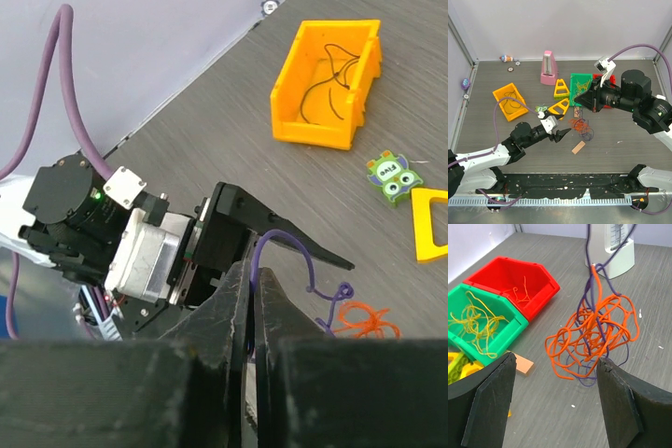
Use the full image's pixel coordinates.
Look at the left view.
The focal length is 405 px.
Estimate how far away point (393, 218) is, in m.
0.524
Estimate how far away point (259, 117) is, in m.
0.670
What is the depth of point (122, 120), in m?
0.815
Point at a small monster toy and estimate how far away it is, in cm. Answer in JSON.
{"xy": [394, 177], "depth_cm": 52.6}
